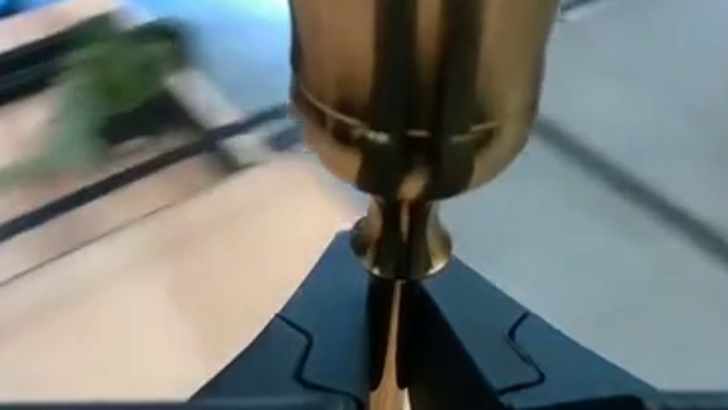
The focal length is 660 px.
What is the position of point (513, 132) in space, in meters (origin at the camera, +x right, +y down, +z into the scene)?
(0.017, -0.009, 0.078)

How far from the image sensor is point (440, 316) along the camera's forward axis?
7.9cm

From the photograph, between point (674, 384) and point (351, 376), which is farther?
point (674, 384)

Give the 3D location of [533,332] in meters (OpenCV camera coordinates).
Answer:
(0.018, 0.014, 0.073)

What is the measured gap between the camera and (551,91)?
2098 mm

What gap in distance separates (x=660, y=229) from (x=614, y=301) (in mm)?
278

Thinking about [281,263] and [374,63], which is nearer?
[374,63]

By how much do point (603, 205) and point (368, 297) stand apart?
178.4cm

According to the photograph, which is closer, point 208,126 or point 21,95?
point 208,126

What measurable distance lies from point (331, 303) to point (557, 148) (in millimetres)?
1922

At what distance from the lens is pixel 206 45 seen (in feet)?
7.59

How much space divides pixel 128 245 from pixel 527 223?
4.816 ft

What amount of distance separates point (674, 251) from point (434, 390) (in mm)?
1728

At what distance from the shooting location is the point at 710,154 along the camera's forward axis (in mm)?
1873

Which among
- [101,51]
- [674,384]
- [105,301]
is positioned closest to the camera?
[105,301]

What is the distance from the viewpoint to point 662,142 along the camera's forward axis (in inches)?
75.59

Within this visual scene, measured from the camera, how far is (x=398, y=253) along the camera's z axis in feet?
0.29

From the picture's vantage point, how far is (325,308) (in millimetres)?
78

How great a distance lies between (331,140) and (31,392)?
27.2cm

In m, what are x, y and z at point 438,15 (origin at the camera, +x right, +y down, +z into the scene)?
(0.007, -0.019, 0.064)

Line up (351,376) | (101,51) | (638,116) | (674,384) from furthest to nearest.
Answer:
(638,116) → (674,384) → (101,51) → (351,376)

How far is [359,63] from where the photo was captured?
69mm

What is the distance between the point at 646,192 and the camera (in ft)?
5.83
